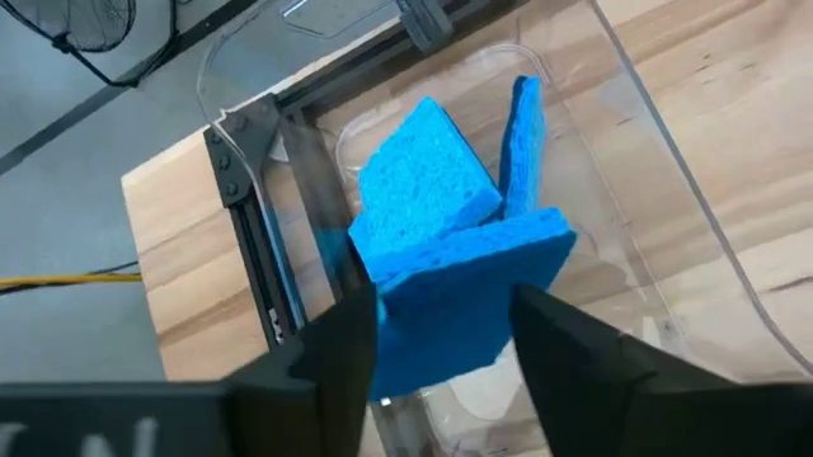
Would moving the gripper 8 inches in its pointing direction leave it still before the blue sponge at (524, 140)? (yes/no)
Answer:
no
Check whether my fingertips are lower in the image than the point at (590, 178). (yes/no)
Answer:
yes
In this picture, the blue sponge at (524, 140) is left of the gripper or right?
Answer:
right
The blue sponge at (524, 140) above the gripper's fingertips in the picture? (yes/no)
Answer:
yes
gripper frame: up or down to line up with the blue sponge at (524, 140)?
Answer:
up
